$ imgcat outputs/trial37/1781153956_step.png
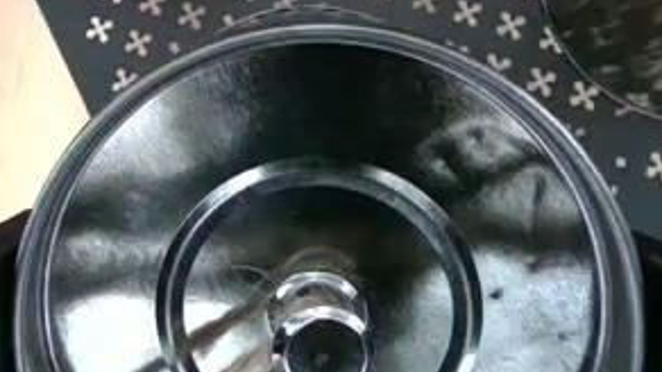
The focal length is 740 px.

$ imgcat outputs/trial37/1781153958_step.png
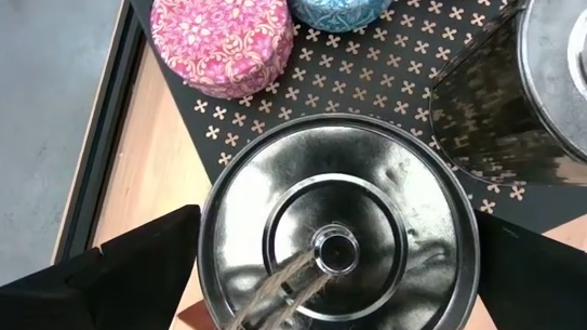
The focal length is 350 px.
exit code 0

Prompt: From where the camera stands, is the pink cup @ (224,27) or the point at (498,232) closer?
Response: The point at (498,232)

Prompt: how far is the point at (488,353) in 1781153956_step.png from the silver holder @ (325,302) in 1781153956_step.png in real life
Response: 2.1 cm

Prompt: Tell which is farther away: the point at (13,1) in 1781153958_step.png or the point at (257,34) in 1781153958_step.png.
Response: The point at (13,1) in 1781153958_step.png

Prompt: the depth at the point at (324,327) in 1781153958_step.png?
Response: 9.3 cm

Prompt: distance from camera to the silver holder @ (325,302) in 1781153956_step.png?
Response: 8.3 cm

